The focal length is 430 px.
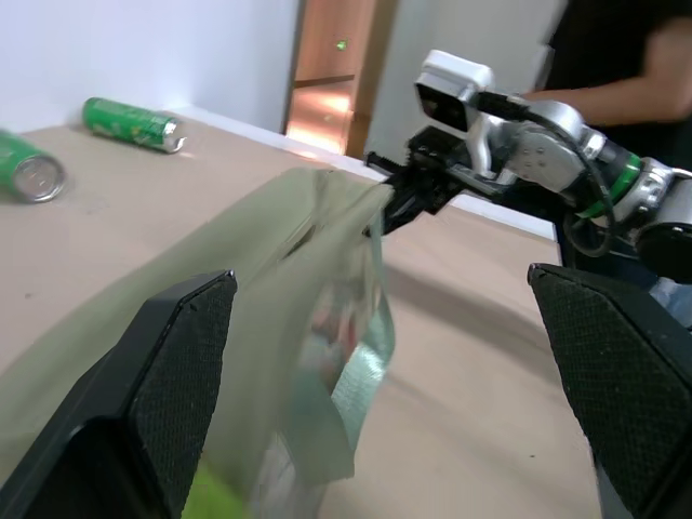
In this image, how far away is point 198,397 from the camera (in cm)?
7.8

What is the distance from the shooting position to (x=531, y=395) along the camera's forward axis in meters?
0.346

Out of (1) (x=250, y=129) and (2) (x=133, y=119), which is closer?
(2) (x=133, y=119)

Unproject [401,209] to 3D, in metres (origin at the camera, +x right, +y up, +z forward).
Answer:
(0.040, 0.039, 0.322)

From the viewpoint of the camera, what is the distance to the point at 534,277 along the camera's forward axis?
10.5 cm

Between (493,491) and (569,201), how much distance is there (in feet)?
0.780

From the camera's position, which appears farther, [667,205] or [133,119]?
[133,119]

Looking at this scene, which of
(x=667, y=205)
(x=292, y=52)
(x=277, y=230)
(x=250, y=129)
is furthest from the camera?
(x=292, y=52)

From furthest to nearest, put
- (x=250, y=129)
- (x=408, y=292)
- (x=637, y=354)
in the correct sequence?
(x=250, y=129) → (x=408, y=292) → (x=637, y=354)

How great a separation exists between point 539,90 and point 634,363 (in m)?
0.956

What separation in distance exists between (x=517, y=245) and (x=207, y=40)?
72.2cm

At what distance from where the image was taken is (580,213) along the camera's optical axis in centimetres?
36.2

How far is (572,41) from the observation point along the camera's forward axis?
84.6 cm

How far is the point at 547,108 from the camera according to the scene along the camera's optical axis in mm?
314

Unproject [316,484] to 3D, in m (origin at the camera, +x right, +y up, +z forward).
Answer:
(-0.018, -0.124, 0.234)

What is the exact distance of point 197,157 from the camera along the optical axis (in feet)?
2.121

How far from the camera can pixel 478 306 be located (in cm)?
44.8

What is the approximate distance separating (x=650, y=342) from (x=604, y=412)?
0.018m

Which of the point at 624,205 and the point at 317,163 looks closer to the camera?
the point at 624,205

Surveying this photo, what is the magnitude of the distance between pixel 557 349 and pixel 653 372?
0.031 meters

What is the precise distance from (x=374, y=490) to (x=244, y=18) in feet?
3.315

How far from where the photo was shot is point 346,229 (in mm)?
211

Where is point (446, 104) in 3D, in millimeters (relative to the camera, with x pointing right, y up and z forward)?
(68, 110, 300)
